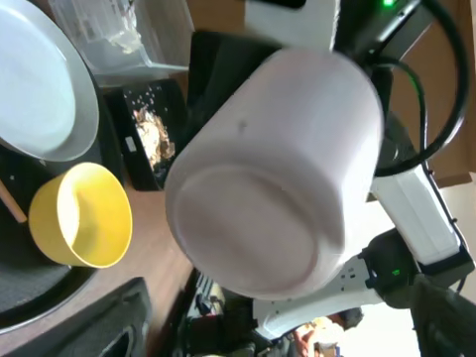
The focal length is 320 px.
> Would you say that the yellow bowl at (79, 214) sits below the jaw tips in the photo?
No.
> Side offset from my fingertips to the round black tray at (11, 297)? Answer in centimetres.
Measured sideways from the fingers, the position of the round black tray at (11, 297) is 24.9 centimetres to the left.
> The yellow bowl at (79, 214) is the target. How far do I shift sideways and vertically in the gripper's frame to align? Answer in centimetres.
To center the yellow bowl at (79, 214) on the tool axis, the gripper moves 24.9 centimetres to the left and 14.0 centimetres down.
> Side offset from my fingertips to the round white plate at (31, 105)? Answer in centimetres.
Measured sideways from the fingers, the position of the round white plate at (31, 105) is 28.3 centimetres to the left.
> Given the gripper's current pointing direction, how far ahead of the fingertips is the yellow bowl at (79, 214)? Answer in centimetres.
Ignoring sideways offset, the yellow bowl at (79, 214) is ahead of the fingertips along the tool axis by 26.2 centimetres.
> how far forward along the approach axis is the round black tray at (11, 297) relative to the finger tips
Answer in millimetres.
Counting only the direction the gripper points, the round black tray at (11, 297) is ahead of the jaw tips by 144 millimetres.
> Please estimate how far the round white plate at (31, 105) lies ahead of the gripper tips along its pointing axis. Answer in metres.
Measured along the approach axis, the fingertips are short of the round white plate at (31, 105) by 0.288 metres.
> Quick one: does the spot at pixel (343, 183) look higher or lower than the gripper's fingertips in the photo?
The spot at pixel (343, 183) is higher in the photo.
